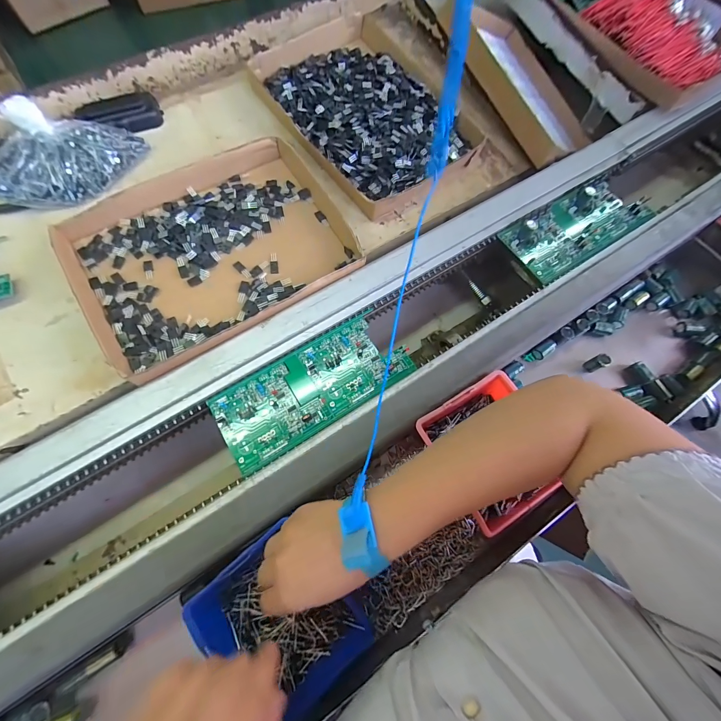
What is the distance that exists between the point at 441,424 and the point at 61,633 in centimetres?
39.6

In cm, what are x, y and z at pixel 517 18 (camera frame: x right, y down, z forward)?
(30.7, -66.8, 63.2)

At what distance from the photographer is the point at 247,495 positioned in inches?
12.39

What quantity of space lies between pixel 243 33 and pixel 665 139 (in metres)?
0.711

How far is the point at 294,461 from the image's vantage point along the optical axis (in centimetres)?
32.9

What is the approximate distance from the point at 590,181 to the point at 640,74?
0.239 m

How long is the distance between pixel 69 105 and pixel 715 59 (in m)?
0.988

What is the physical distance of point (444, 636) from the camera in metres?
0.251

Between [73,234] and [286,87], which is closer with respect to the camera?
[73,234]

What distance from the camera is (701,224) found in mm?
447

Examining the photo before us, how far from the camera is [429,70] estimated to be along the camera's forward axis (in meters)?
0.562

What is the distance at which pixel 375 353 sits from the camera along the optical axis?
379mm

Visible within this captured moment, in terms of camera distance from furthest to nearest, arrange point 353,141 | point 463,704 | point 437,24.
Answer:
1. point 437,24
2. point 353,141
3. point 463,704

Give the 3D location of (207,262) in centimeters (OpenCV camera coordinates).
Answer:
(-19.4, -12.4, 40.9)

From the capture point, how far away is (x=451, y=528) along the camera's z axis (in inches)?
13.80

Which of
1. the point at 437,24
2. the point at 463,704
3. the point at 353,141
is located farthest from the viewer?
the point at 437,24

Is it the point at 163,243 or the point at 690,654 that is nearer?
the point at 690,654

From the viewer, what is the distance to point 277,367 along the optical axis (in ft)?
1.224

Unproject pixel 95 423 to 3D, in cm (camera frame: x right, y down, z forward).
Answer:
(-27.7, 6.6, 33.8)

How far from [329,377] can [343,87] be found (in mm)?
444

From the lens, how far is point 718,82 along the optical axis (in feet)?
1.747

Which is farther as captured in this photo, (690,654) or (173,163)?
(173,163)

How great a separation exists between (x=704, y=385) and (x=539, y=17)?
0.700 metres
